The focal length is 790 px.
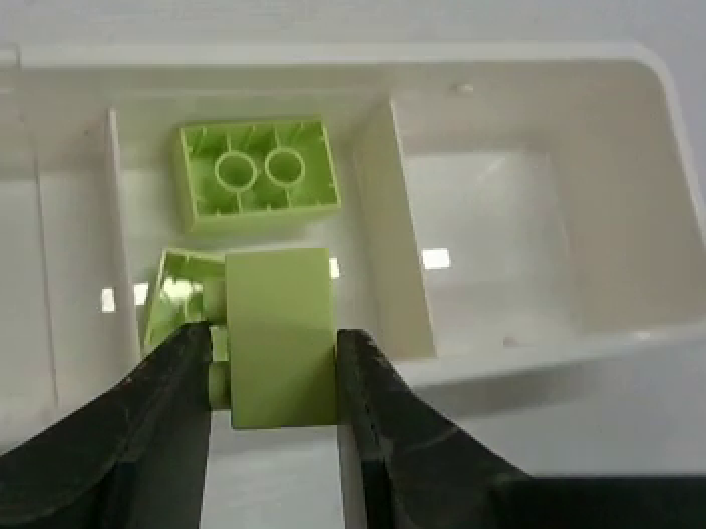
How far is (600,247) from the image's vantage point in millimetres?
287

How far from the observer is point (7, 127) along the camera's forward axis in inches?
8.70

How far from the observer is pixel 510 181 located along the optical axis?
0.300 metres

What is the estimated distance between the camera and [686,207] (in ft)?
0.825

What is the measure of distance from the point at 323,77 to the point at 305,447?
0.118 meters

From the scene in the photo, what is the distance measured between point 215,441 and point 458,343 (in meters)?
0.091

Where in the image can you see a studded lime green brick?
[253, 167]

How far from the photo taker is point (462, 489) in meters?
0.074

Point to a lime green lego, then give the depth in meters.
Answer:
(277, 335), 0.136 meters

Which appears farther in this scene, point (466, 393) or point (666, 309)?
point (466, 393)

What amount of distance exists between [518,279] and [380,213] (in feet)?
0.212

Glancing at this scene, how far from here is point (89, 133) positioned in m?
0.233

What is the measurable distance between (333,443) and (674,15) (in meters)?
0.245

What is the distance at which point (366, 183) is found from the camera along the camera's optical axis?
0.885 ft

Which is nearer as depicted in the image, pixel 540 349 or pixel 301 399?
pixel 301 399

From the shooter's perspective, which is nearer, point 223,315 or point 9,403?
point 223,315

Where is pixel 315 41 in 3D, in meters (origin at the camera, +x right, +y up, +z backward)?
(-0.014, 0.084, -0.293)

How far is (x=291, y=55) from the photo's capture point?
21.8 centimetres

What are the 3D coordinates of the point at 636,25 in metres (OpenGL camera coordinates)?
(0.123, 0.104, -0.344)
